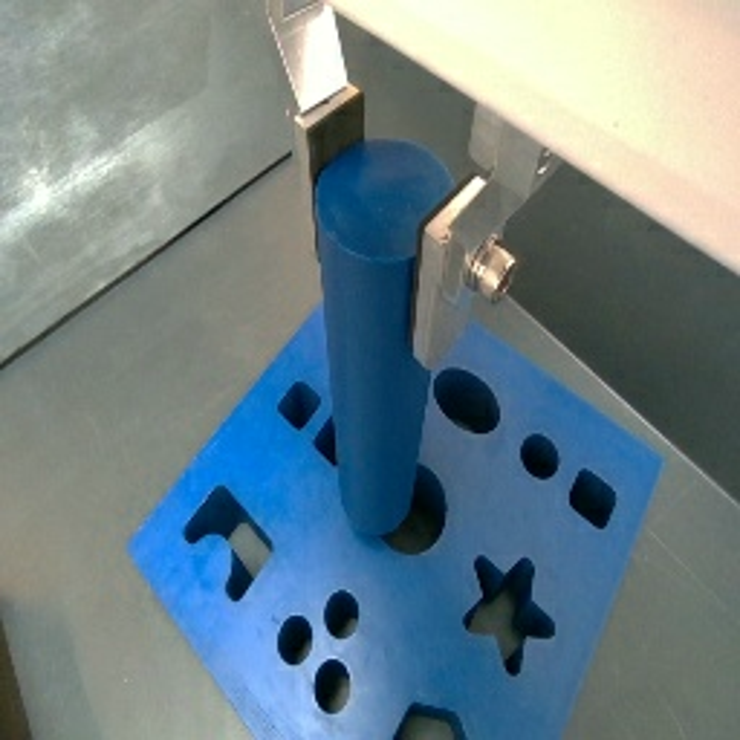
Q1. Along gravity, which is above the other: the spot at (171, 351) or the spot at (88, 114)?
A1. spot at (88, 114)

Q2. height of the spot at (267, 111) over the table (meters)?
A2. 0.031

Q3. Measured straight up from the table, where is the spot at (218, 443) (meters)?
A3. 0.050

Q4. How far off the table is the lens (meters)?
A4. 0.303

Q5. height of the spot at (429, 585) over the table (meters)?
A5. 0.050

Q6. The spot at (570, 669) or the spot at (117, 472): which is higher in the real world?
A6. spot at (570, 669)

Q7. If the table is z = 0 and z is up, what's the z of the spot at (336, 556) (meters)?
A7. 0.050

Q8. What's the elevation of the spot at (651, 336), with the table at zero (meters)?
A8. 0.043

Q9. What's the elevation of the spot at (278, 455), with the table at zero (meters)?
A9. 0.050

